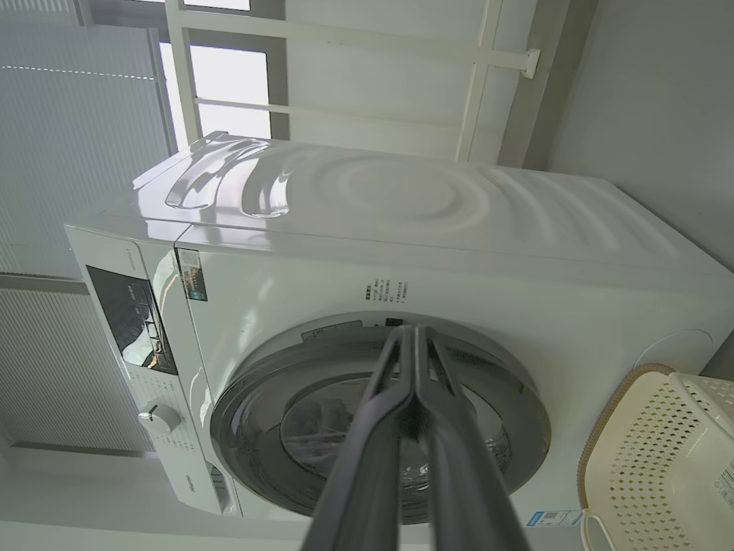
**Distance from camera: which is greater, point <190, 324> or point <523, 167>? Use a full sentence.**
Comparing how far point <190, 324> and point <523, 167> are from the camera, the farther is point <523, 167>.

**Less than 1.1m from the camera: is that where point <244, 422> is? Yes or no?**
yes

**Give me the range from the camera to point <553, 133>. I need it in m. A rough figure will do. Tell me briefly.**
Along the camera's viewing axis, point <553, 133> is 1.10m out.

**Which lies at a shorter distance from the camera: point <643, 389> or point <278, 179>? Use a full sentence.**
Of point <643, 389> and point <278, 179>, the shallower in depth is point <643, 389>.

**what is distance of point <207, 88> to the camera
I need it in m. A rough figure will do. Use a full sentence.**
From the look of it, point <207, 88> is 1.37m from the camera.

